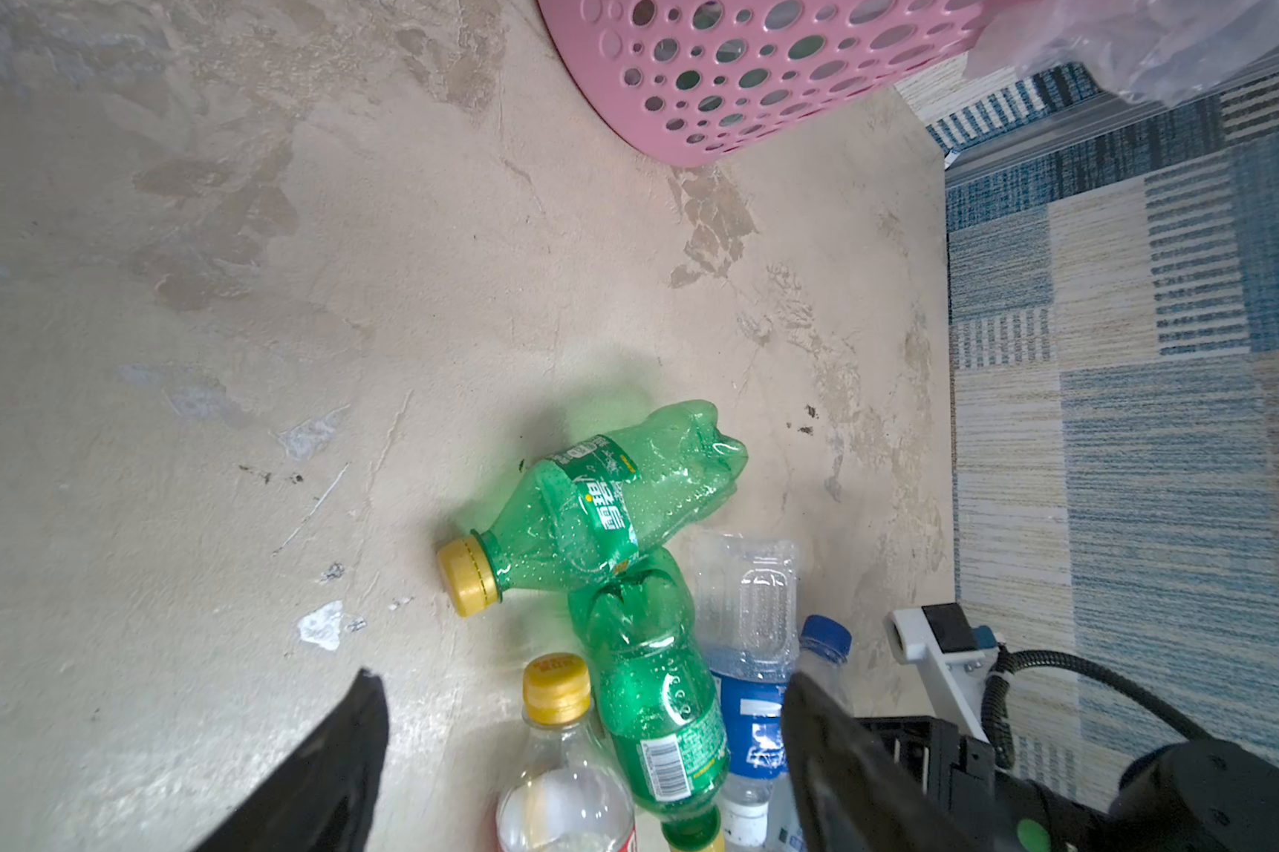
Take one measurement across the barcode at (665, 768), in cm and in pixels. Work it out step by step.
Actual size ≈ 3.0 cm
Edges: (659, 738), (673, 801)
Size in pixels = √((673 - 659)² + (801 - 738)²) = 65 px
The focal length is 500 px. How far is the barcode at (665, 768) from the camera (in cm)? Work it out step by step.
Distance from the camera = focal length × actual size / size in pixels = 500 × 3.0 / 65 = 23.1 cm
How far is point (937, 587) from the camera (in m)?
0.593
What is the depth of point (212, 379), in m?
0.181
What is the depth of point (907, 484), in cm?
55.4
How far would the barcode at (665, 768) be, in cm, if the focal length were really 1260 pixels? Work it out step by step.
Distance from the camera = focal length × actual size / size in pixels = 1260 × 3.0 / 65 = 58.2 cm
